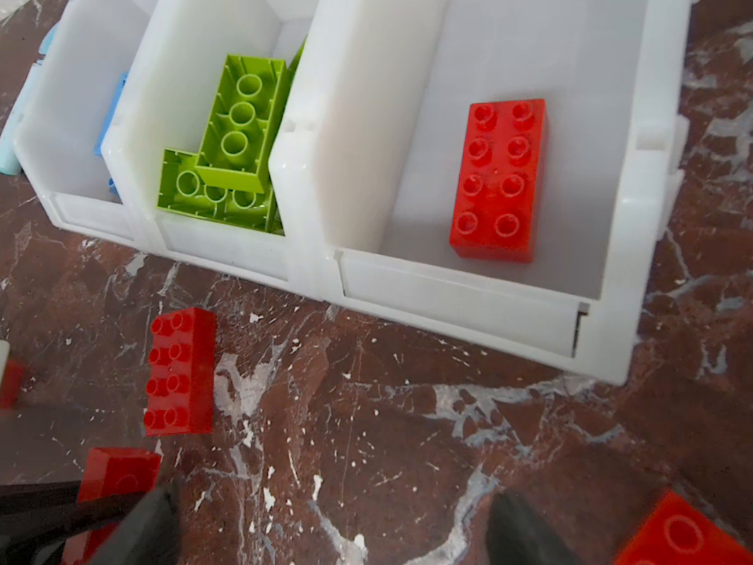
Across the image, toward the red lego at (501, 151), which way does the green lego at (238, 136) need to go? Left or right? right
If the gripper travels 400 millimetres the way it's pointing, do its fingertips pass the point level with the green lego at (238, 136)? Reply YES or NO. YES
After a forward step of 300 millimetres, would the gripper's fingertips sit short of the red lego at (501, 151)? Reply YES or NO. NO
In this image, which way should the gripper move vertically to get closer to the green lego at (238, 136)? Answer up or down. up
